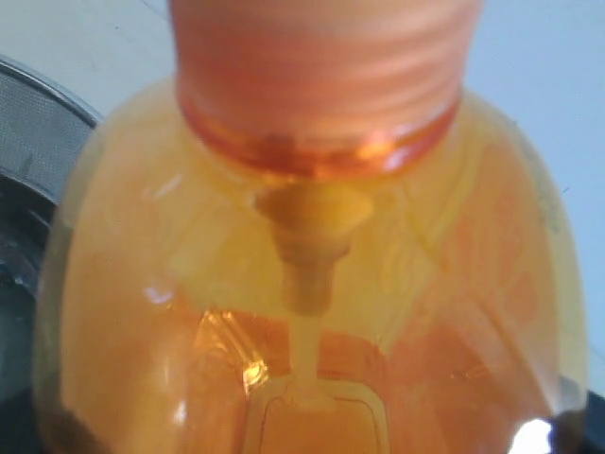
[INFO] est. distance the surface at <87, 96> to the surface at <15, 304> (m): 0.18
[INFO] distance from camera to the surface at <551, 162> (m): 0.35
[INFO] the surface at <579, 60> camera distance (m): 0.31
